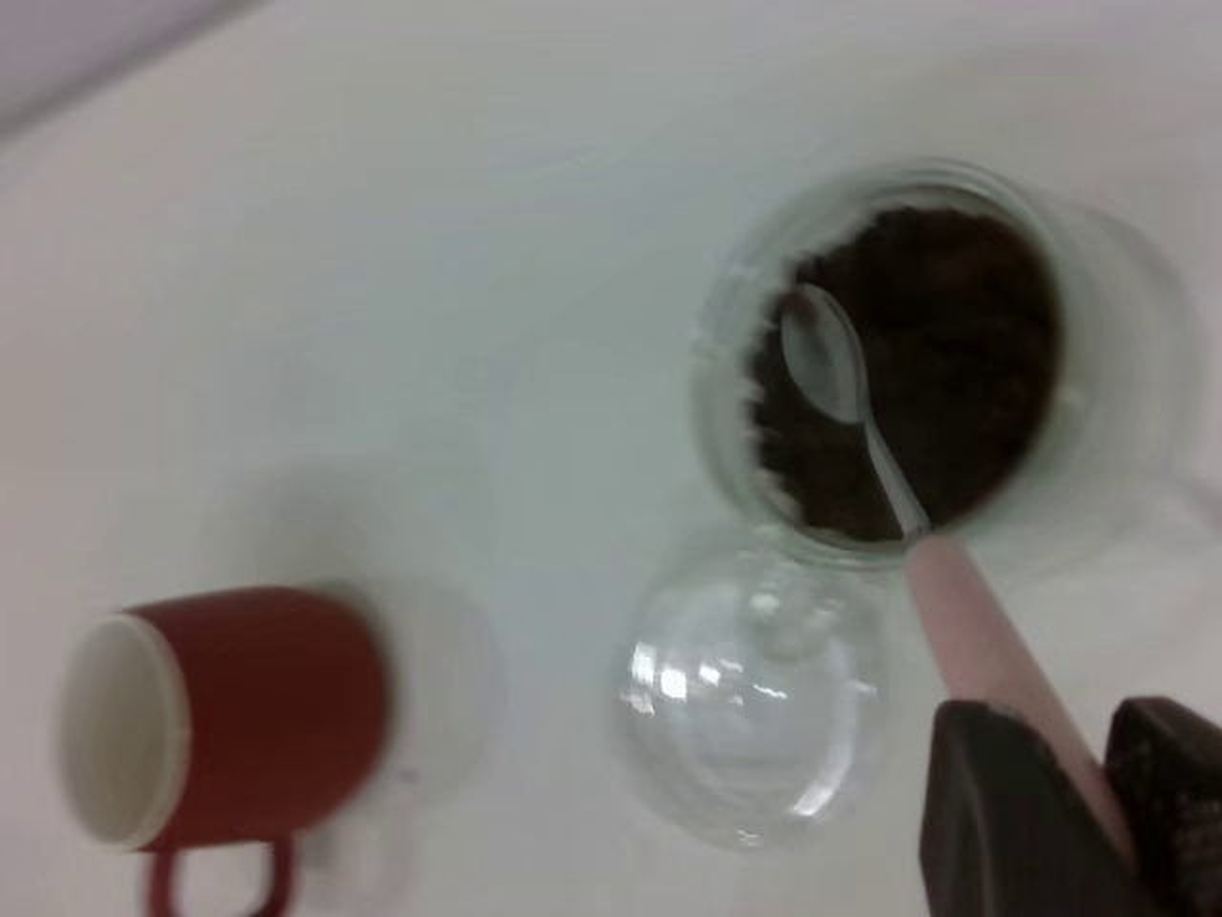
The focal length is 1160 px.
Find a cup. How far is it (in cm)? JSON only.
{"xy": [222, 715], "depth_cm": 37.2}
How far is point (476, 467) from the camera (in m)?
0.418
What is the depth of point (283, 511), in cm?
48.1
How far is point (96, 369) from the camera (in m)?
0.574
